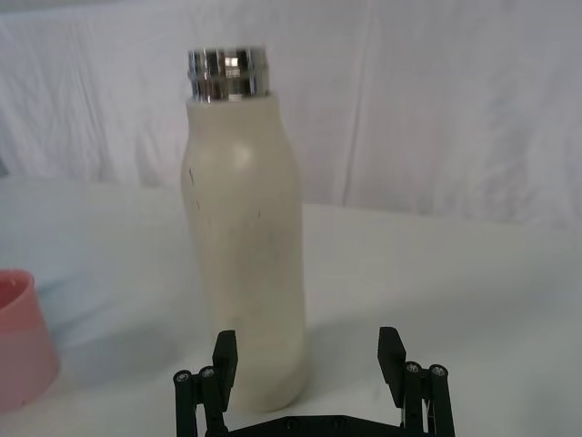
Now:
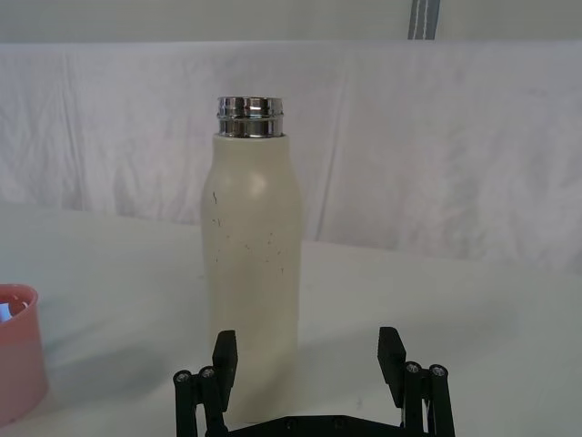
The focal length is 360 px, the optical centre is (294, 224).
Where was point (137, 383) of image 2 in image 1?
[146, 365]
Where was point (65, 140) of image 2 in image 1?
[85, 110]
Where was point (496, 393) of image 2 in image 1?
[538, 384]
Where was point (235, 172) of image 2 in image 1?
[212, 143]
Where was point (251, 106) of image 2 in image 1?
[226, 61]
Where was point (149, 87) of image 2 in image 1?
[159, 48]
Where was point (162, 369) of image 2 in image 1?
[171, 350]
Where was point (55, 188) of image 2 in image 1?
[81, 159]
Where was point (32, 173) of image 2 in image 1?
[58, 146]
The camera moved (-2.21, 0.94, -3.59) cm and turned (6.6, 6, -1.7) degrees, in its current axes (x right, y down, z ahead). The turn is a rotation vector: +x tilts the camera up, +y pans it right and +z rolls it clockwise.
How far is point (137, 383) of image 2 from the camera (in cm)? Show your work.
Match in image 1: (146, 365)
Lens distortion: small
Without the rotation = (146, 365) rotated by (-6.6, -6, 1.7) degrees = (84, 419)
Disparity in x = 84 − 137 = -53 px
Pixels from centre = 84 − 294 = -210 px
Depth = (focal length × move right − pixels from centre × move ahead) / disparity = (360 × (-2.21) − (-210) × (-3.59)) / (-53) = (-795.6 − 753.9) / (-53) = -1549.5 / (-53) = 29.2 cm
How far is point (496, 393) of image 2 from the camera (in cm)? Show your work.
Match in image 1: (538, 384)
Lens distortion: small
Without the rotation = (538, 384) rotated by (-6.6, -6, 1.7) degrees = (493, 431)
Disparity in y = 431 − 393 = 38 px
Pixels from centre = 431 − 224 = 207 px
Depth = (focal length × move down − pixels from centre × move ahead) / disparity = (360 × 0.94 − 207 × (-3.59)) / 38 = (338.4 − (-743.13)) / 38 = 1081.53 / 38 = 28.5 cm
